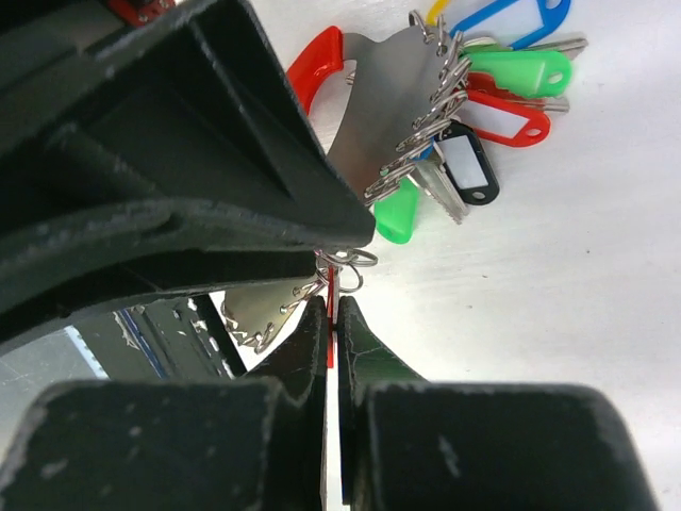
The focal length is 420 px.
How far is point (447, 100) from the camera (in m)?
0.15
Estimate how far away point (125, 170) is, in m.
0.07
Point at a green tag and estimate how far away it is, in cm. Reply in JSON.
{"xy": [533, 73], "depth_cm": 17.0}
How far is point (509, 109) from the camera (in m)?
0.17
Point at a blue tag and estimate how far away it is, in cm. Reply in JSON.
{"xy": [554, 15], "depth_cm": 16.3}
